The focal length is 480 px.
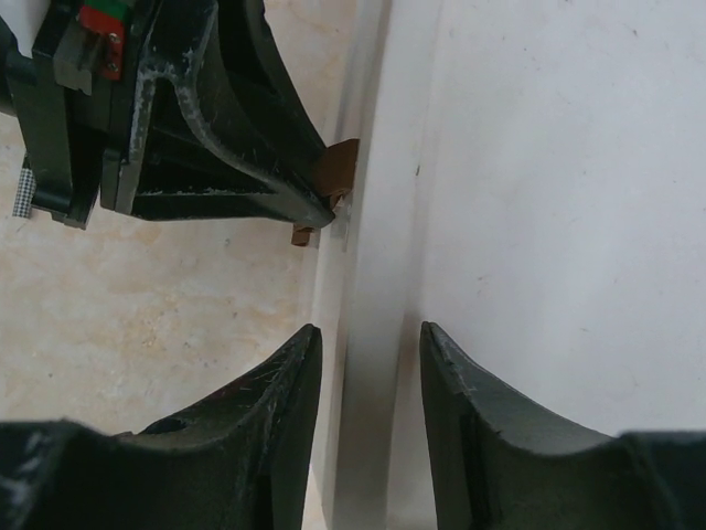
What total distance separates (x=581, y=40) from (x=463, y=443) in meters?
0.154

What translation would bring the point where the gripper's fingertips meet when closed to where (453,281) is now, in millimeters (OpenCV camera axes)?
(27, -16, 2)

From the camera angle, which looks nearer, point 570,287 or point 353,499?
point 353,499

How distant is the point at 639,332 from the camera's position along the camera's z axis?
0.532ft

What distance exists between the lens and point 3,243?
351 millimetres

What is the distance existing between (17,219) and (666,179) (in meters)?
0.401

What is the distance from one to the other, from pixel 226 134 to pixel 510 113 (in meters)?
0.092

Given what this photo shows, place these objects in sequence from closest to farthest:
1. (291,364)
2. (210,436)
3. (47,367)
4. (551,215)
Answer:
1. (210,436)
2. (291,364)
3. (551,215)
4. (47,367)

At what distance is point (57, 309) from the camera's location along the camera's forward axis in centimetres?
35.4

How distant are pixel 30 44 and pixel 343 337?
9.8 centimetres

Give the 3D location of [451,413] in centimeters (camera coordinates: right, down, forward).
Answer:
(1.8, 2.7, 8.6)

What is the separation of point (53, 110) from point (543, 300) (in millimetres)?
147

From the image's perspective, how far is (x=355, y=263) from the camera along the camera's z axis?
0.456ft

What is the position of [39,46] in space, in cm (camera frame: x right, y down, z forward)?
(-6.0, -4.2, 9.5)

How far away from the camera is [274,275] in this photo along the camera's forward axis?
0.381 meters

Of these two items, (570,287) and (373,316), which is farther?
(570,287)

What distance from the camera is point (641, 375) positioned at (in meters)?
0.162

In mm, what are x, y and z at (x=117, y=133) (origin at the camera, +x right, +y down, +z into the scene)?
(-62, -35, 131)

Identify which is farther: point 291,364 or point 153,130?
point 153,130

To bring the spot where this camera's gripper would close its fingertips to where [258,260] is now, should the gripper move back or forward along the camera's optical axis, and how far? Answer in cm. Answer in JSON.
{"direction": "forward", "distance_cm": 23.1}

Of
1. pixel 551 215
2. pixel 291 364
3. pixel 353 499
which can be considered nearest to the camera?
pixel 291 364

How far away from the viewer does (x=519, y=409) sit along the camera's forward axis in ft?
0.266

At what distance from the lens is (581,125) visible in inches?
6.38

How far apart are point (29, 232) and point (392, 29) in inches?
12.78

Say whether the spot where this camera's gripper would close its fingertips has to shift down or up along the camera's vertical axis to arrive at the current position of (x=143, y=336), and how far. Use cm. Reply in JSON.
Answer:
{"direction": "down", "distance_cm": 3.1}

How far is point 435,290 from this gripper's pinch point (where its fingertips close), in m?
0.024

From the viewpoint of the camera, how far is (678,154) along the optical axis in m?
0.168
